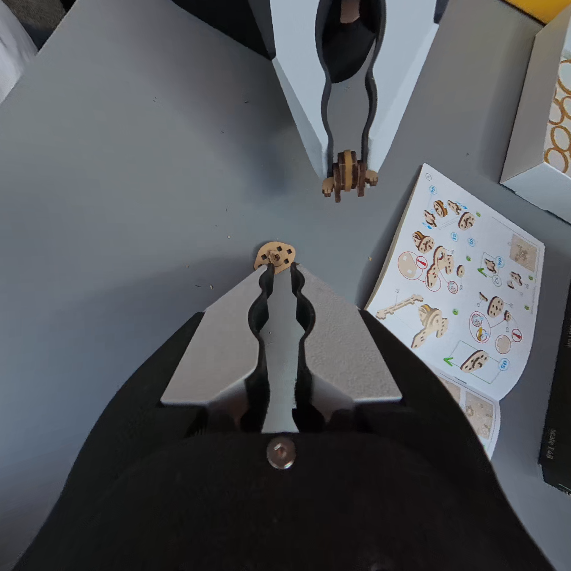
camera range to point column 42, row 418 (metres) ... 0.136
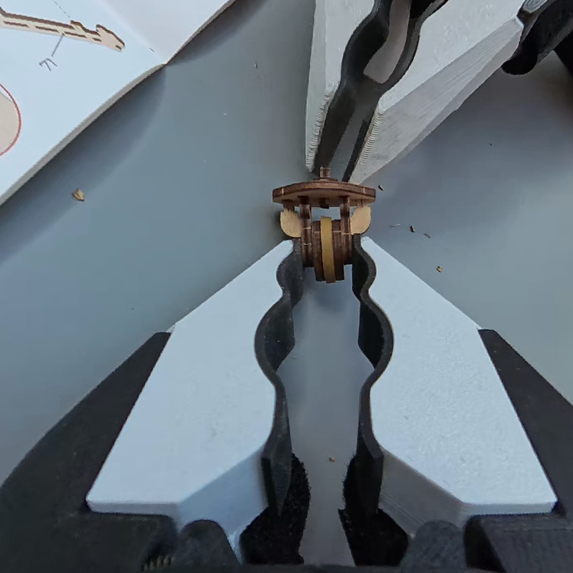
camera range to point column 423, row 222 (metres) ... 0.189
